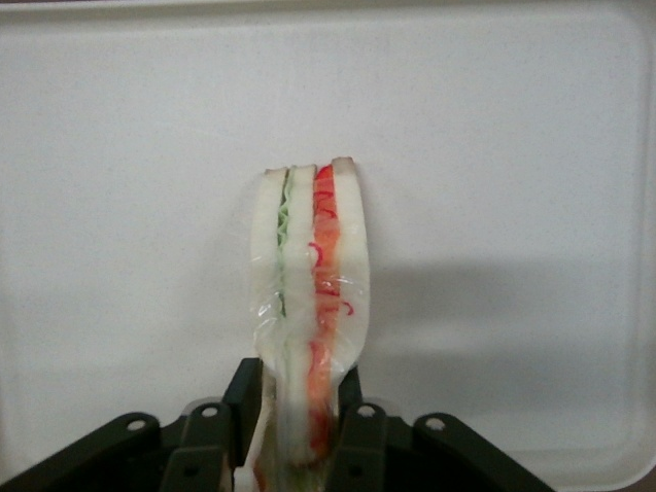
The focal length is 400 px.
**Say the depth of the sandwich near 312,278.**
15.2cm

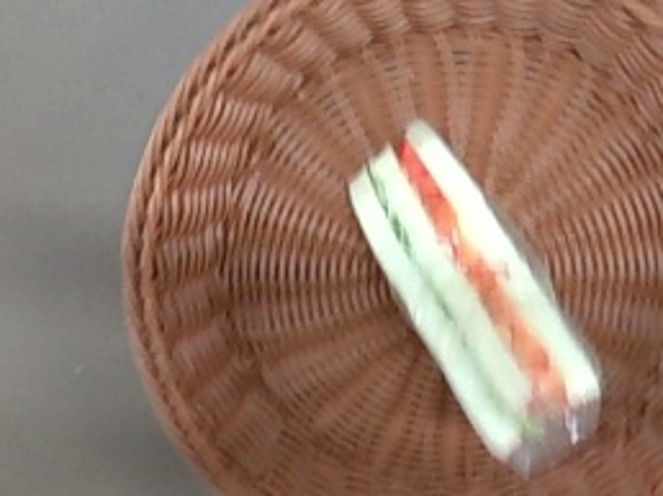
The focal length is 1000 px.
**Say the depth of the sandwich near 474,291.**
39.3cm

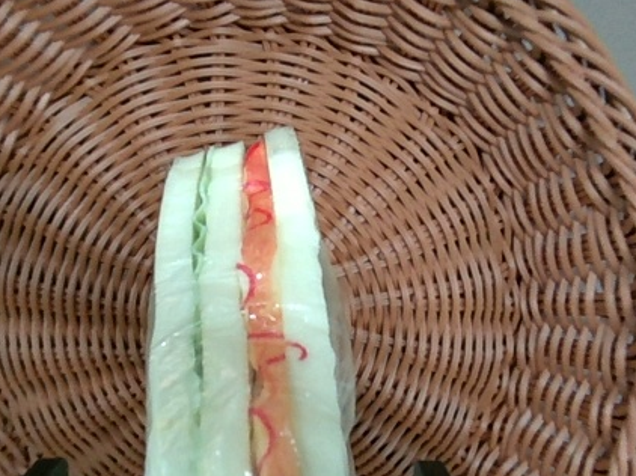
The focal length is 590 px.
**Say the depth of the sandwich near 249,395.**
14.0cm

